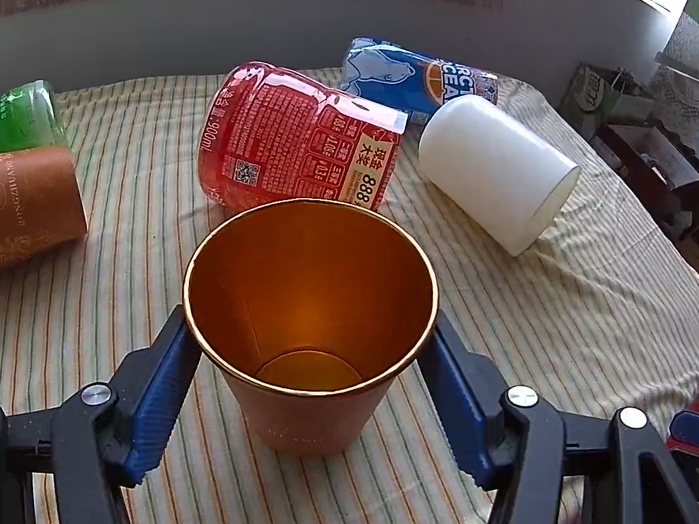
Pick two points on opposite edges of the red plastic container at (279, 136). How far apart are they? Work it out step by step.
Actual size ~ 9.0 cm
Edge pixels: (206, 121), (386, 183)
Size in pixels = sqrt((386 - 206)**2 + (183 - 121)**2) = 190 px
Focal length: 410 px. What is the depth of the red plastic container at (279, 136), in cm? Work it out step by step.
Distance = focal length * actual size / size in pixels = 410 * 9.0 / 190 = 19.4 cm
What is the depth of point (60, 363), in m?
0.159
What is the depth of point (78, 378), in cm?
15.6
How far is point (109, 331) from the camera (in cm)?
17.6
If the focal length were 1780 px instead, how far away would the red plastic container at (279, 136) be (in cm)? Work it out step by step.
Distance = focal length * actual size / size in pixels = 1780 * 9.0 / 190 = 84.3 cm
